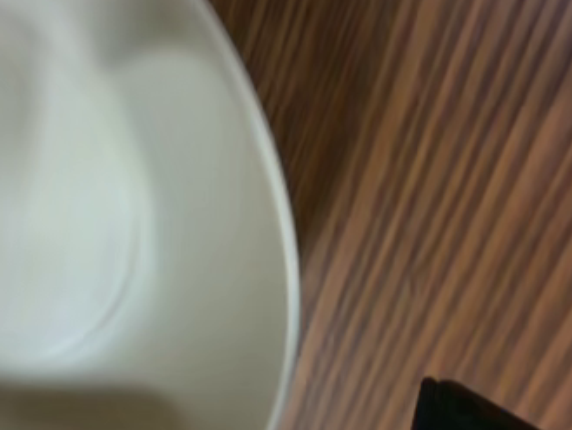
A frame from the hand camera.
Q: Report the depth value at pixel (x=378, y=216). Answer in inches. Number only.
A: 5.7
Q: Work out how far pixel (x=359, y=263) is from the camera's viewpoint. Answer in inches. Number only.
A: 5.9
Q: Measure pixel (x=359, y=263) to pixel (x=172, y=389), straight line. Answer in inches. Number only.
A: 2.6
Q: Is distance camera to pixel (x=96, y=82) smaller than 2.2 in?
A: No
